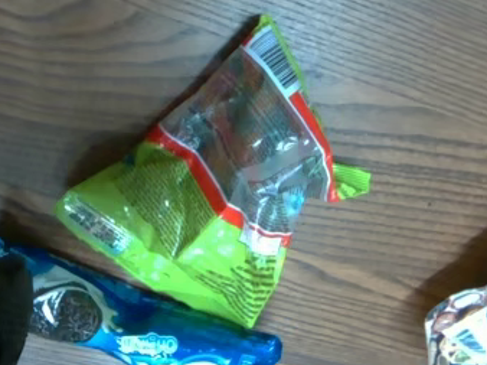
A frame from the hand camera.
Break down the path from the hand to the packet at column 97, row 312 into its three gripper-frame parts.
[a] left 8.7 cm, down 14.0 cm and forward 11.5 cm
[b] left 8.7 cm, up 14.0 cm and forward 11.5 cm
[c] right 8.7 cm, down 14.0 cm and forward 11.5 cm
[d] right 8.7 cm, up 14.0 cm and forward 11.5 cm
a
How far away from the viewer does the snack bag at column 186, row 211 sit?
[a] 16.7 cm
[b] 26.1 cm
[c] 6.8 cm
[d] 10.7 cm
b
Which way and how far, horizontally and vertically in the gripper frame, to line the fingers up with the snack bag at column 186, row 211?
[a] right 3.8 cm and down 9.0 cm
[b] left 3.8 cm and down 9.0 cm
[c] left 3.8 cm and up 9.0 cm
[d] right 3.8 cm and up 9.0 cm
b
